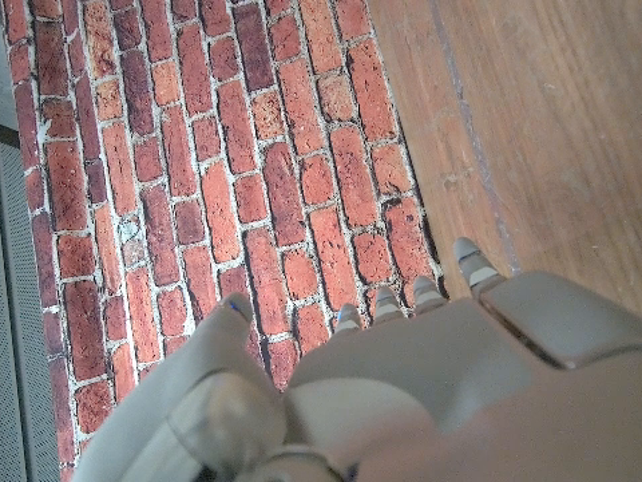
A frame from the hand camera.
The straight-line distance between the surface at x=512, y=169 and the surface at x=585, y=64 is 0.09m.
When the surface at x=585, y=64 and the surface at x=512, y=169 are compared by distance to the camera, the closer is the surface at x=585, y=64.
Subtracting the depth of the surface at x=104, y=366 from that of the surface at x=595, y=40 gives -0.52m.
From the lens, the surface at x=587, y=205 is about 0.14m away.
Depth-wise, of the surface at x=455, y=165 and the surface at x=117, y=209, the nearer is the surface at x=455, y=165.
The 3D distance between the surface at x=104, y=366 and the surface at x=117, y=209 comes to 0.30m.
